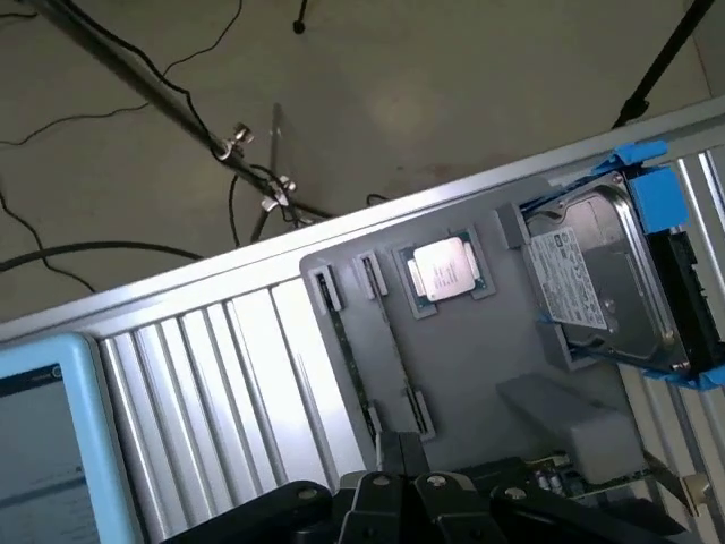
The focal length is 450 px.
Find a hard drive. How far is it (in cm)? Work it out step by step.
Pixel: (597, 286)
Edge pixels: (566, 193), (623, 361)
Size in pixels = sqrt((623 - 566)**2 + (361 - 193)**2) = 177 px
Actual size ~ 9.9 cm
Distance = focal length * actual size / size in pixels = 450 * 9.9 / 177 = 25.2 cm
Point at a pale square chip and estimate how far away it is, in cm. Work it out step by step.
Pixel: (446, 272)
Edge pixels: (413, 279), (471, 261)
Size in pixels = sqrt((471 - 413)**2 + (279 - 261)**2) = 61 px
Actual size ~ 4.5 cm
Distance = focal length * actual size / size in pixels = 450 * 4.5 / 61 = 33.2 cm
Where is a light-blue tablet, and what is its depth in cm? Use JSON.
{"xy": [64, 484], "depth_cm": 32.4}
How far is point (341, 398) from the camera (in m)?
0.35
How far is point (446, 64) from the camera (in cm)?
124.0
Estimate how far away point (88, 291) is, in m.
1.22
